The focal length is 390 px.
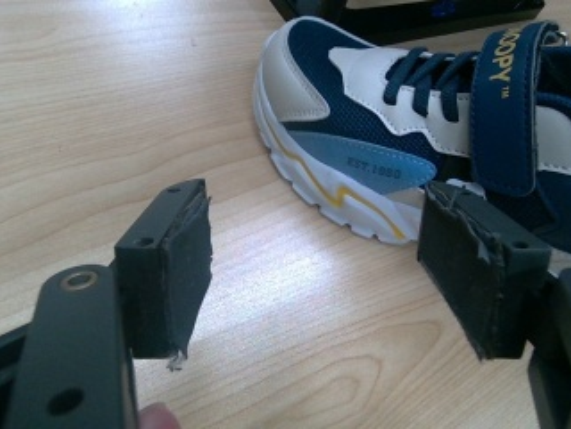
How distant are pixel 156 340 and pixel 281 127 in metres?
0.137

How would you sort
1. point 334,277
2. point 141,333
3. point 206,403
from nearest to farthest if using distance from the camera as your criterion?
1. point 141,333
2. point 206,403
3. point 334,277

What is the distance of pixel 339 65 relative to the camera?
0.607ft

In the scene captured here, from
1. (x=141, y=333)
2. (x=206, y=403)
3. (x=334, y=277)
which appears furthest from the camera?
(x=334, y=277)

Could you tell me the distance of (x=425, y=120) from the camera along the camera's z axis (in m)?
0.164

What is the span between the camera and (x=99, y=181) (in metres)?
0.178

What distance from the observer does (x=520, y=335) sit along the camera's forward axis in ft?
0.254

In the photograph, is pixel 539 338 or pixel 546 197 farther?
pixel 546 197

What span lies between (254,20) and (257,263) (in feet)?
0.592

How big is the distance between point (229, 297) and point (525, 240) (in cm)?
11.8

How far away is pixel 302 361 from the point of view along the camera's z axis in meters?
0.158

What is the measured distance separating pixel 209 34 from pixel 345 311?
19.1cm

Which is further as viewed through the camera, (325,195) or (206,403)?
(325,195)

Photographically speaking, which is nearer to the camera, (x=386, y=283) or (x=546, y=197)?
(x=546, y=197)

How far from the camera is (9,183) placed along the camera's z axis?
0.168 meters

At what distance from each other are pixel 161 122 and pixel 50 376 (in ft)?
0.567

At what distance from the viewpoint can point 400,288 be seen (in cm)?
18.5

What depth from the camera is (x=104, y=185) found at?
0.178 metres

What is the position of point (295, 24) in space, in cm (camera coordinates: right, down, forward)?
(0.5, -9.6, 19.4)

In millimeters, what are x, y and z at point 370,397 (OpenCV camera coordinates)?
(35, 75, 156)

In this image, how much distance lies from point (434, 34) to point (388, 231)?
0.204m

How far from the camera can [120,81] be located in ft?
0.692

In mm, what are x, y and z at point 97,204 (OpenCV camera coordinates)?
(-84, -4, 172)
